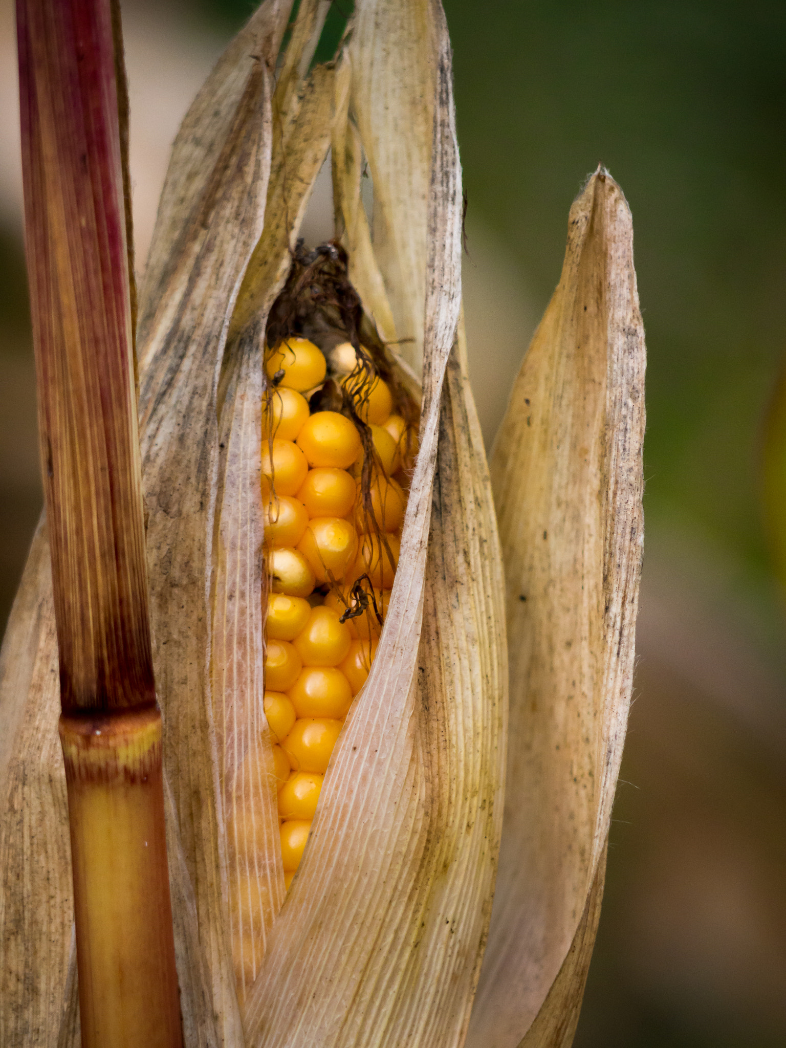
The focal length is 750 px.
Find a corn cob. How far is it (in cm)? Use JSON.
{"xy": [325, 549], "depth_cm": 9.6}
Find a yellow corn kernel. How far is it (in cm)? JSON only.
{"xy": [329, 547], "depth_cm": 9.6}
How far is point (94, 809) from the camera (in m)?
0.07
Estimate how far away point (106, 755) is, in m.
0.07
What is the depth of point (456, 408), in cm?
10.2
